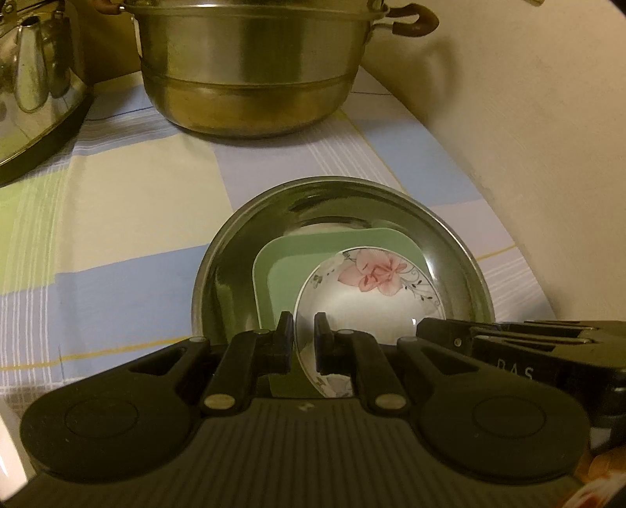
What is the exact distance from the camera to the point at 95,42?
26.1 centimetres

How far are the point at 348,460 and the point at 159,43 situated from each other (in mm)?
300

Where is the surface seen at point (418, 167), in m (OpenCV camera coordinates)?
(0.133, -0.095, 0.319)

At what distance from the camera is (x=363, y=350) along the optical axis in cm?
9.1

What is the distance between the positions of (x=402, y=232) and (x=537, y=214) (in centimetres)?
19.5

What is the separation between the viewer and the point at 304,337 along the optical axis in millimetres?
161

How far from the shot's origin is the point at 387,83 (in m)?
0.431

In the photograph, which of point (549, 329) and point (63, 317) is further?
point (63, 317)

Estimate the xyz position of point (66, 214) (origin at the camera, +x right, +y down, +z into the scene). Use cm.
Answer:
(-22.7, -3.2, 20.7)

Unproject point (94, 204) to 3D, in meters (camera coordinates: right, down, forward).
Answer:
(-0.196, -0.041, 0.218)

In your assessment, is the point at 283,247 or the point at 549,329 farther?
the point at 283,247

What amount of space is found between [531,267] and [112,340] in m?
0.427

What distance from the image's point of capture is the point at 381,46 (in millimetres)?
410

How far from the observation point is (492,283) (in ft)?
0.809

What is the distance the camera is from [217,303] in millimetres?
167

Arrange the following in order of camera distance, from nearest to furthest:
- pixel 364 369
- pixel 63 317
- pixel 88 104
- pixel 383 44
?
pixel 364 369
pixel 63 317
pixel 88 104
pixel 383 44

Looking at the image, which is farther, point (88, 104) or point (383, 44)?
point (383, 44)

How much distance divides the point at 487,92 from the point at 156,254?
1.319ft

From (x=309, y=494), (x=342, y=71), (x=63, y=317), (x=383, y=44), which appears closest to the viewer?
(x=309, y=494)

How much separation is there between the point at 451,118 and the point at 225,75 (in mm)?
304

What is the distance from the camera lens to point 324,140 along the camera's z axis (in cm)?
31.2

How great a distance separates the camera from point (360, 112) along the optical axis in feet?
1.180

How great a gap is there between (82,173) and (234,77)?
0.615 ft
